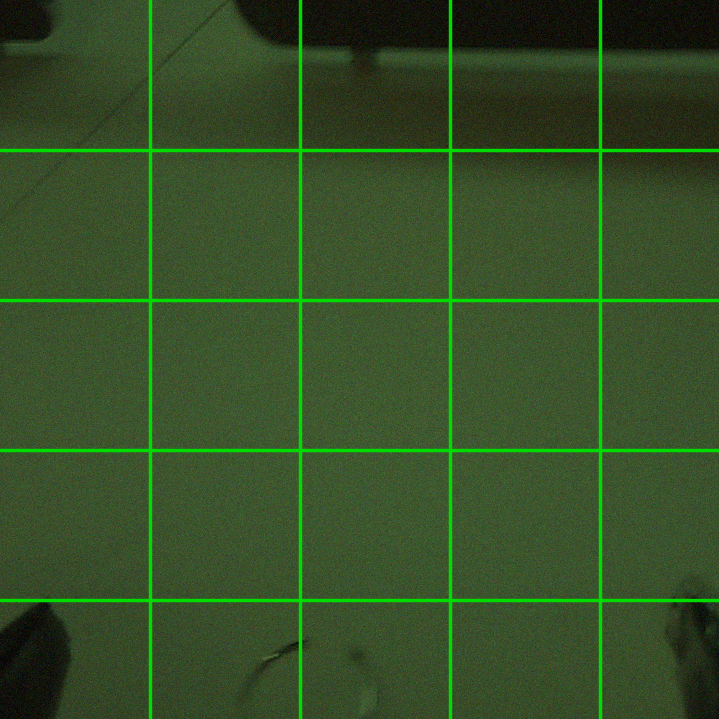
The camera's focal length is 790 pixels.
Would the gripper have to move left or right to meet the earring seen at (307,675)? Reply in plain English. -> Measured against the claw, the earring seen at (307,675) lies left.
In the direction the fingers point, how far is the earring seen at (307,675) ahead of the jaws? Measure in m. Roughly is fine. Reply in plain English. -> The gripper's remaining advance to be level with the earring seen at (307,675) is 0.13 metres.
